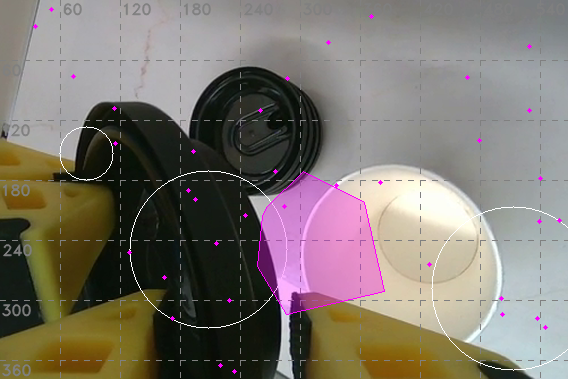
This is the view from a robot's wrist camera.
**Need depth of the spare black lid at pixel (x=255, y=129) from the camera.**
322 mm

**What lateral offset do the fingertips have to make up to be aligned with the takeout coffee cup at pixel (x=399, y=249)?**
114 mm to the right

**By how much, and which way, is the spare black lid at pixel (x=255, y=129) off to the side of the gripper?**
17 mm to the right

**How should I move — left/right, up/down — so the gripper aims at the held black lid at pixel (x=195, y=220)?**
7 mm to the left; 27 mm up

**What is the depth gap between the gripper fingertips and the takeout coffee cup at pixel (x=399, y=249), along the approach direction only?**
171 mm

